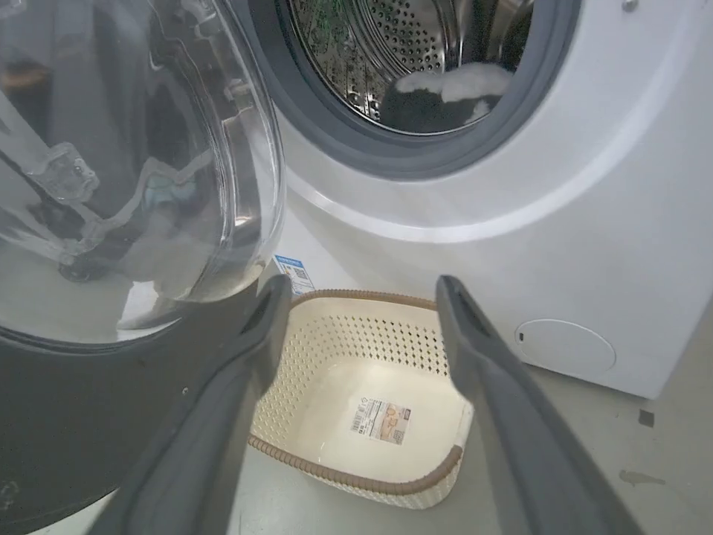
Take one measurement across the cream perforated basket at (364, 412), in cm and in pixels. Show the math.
Real size ≈ 24.9 cm
Edge pixels: (344, 489), (395, 295)
Apparent size = √((395 − 344)² + (489 − 295)²) = 201 px
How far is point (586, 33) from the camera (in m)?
0.252
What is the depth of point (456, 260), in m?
0.447
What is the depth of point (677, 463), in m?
0.404
